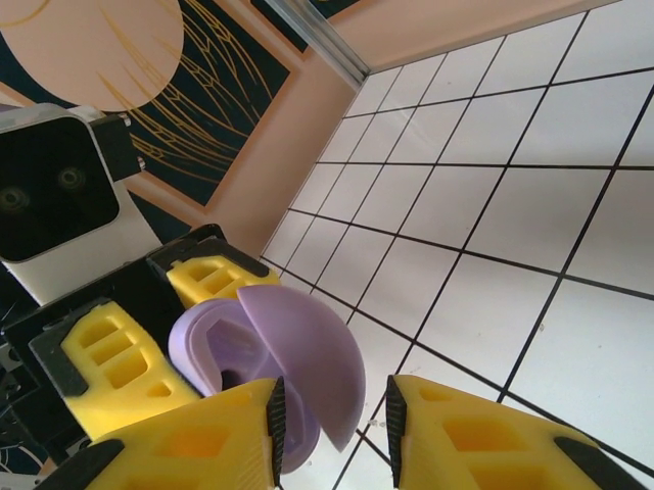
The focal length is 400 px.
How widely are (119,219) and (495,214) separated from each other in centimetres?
33.4

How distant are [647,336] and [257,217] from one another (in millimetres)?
647

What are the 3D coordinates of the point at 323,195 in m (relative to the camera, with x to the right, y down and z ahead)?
(-0.005, -0.088, 0.662)

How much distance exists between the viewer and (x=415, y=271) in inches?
16.86

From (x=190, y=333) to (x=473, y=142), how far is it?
43.7cm

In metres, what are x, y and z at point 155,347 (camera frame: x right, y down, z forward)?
(-0.048, 0.028, 0.114)

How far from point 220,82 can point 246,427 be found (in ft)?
2.44

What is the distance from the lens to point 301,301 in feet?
0.36

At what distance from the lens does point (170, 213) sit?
2.335 ft

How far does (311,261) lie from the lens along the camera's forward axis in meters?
0.59

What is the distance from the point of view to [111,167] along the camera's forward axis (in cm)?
15.1

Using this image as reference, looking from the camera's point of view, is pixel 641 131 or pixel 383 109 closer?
pixel 641 131

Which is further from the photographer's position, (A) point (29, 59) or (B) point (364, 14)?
(B) point (364, 14)

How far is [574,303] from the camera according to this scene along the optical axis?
0.964 ft

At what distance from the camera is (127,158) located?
158 mm

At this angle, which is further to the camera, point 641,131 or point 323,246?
point 323,246

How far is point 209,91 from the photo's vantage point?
0.71m
